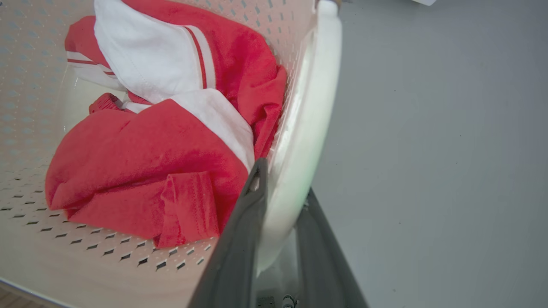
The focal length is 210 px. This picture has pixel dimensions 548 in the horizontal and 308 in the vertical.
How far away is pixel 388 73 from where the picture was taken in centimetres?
35.9

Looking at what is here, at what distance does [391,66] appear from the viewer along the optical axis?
0.359 meters

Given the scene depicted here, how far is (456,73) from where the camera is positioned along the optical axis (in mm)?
365
